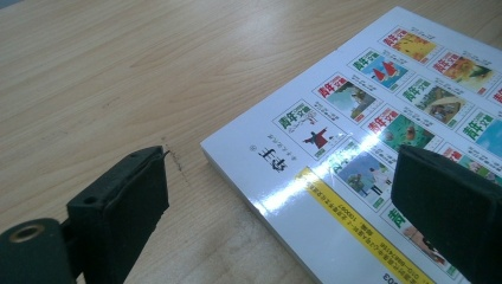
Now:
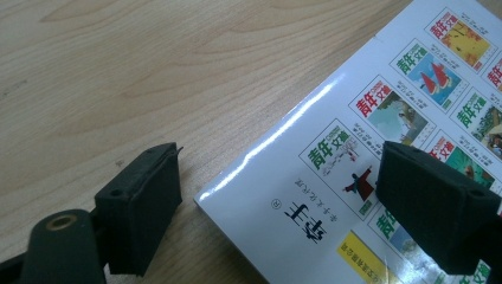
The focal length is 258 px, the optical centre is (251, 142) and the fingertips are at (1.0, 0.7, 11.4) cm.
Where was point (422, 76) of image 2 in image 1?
[373, 70]
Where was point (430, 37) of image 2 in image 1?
[382, 45]
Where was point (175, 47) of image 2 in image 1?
[204, 73]
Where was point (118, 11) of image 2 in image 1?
[173, 57]
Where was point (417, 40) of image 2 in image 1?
[371, 48]
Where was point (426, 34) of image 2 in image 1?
[379, 44]
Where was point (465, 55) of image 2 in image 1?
[413, 54]
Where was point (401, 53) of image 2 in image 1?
[357, 58]
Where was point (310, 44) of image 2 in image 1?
[296, 62]
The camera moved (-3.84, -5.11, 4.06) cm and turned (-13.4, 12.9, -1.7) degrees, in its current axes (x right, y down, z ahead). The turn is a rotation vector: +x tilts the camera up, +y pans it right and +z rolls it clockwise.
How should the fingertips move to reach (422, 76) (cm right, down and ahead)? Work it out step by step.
Match in image 1: (373, 70)
Lens distortion: small
Without the rotation = (373, 70) rotated by (13.4, -12.9, 1.7) degrees = (318, 11)
Parallax in x = 318 − 422 = -104 px
Pixels from centre = 318 − 251 = 67 px
Depth = (focal length × move right − pixels from centre × move ahead) / parallax = (258 × (-3.84) − 67 × 4.06) / (-104) = (-990.72 − 272.02) / (-104) = -1262.74 / (-104) = 12.1 cm
Right of the camera = (x − centre x) × depth / focal length = (422 − 251) × 12.1 / 258 = 8.0 cm
Down from the camera = (y − centre y) × depth / focal length = (76 − 142) × 12.1 / 258 = -3.1 cm
From the fingertips = (right, down, depth) − fingertips = (8.0, -3.1, 12.1) − (1.0, 0.7, 11.4) = (7.0, -3.8, 0.7) cm
Between the fingers? no
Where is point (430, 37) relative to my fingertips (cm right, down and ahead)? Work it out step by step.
Match in image 1: (382, 45)
Lens distortion: small
Without the rotation = (382, 45) rotated by (13.4, -12.9, 1.7) degrees = (330, -16)
Parallax in x = 330 − 430 = -100 px
Pixels from centre = 330 − 251 = 79 px
Depth = (focal length × move right − pixels from centre × move ahead) / parallax = (258 × (-3.84) − 79 × 4.06) / (-100) = (-990.72 − 320.74) / (-100) = -1311.46 / (-100) = 13.1 cm
Right of the camera = (x − centre x) × depth / focal length = (430 − 251) × 13.1 / 258 = 9.1 cm
Down from the camera = (y − centre y) × depth / focal length = (37 − 142) × 13.1 / 258 = -5.3 cm
From the fingertips = (right, down, depth) − fingertips = (9.1, -5.3, 13.1) − (1.0, 0.7, 11.4) = (8.1, -6.0, 1.7) cm
Between the fingers? no
